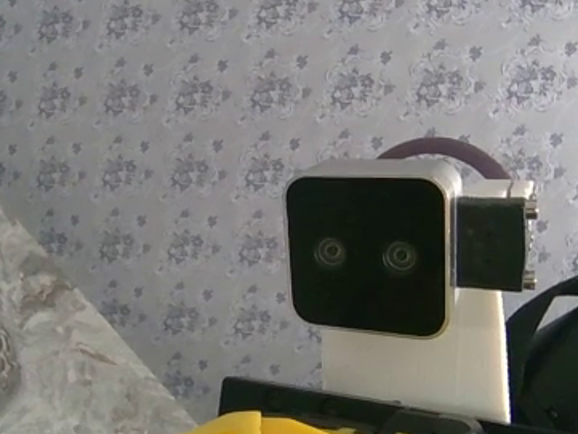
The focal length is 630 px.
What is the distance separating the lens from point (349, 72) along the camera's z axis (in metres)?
0.659

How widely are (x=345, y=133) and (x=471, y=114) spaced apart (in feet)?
0.422

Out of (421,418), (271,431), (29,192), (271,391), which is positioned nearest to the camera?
(271,431)

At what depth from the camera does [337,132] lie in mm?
672

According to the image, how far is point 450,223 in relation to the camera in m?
0.153

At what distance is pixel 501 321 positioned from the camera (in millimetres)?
161

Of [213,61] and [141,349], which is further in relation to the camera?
[141,349]

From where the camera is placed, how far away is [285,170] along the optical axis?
27.14 inches

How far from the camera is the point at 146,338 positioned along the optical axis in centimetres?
75.6

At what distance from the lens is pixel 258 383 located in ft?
0.579

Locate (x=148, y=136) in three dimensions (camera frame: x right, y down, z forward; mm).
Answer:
(-162, -92, 712)

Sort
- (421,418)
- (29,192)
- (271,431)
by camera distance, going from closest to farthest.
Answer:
1. (271,431)
2. (421,418)
3. (29,192)

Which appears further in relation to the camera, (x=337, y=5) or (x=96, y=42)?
(x=96, y=42)

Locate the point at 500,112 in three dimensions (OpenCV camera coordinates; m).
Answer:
(0.210, -0.104, 0.640)

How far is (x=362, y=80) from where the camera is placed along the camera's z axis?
2.160 feet

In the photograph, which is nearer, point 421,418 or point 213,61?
point 421,418

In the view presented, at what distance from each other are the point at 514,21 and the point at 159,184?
1.351ft

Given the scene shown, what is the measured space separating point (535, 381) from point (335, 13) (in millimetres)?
509

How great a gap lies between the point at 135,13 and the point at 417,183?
0.614m

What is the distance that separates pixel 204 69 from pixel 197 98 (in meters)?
0.032

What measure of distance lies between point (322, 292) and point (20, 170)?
26.68 inches

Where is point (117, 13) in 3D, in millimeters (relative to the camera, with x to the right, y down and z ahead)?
(-193, -228, 693)

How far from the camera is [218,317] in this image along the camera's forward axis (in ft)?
2.410
